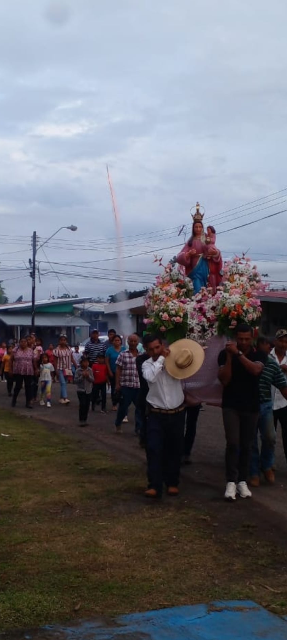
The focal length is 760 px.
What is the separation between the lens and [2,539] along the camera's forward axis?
20.6ft

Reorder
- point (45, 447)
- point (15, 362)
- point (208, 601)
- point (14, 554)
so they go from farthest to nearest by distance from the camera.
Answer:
point (15, 362), point (45, 447), point (14, 554), point (208, 601)

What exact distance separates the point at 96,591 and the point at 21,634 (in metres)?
0.84

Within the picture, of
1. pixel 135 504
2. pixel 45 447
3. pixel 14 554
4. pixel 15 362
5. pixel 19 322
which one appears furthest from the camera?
pixel 19 322

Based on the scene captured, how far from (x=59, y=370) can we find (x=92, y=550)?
1160cm

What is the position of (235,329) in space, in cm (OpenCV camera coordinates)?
(100, 11, 830)

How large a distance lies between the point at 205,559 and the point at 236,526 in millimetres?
1043

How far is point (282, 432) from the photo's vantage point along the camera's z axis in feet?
30.9

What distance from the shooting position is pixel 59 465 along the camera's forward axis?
31.9 ft

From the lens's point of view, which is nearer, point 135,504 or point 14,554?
point 14,554

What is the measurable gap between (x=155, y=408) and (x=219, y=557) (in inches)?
88.6

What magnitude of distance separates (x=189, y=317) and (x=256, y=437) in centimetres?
151

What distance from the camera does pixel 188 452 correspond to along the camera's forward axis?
32.2 ft

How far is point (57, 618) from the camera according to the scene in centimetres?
459

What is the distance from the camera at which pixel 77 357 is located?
28.1 meters

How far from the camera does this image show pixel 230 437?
304 inches

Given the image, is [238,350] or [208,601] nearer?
[208,601]

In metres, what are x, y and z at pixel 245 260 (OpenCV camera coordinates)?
(1.19, -0.69, 8.91)

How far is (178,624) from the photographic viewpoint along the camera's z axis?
4.48m

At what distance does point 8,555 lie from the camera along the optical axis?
5.83 m

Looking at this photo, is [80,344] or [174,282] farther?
[80,344]

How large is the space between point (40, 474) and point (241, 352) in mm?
3014

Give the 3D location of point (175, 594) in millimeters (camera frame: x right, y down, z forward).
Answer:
(218, 1859, 5033)
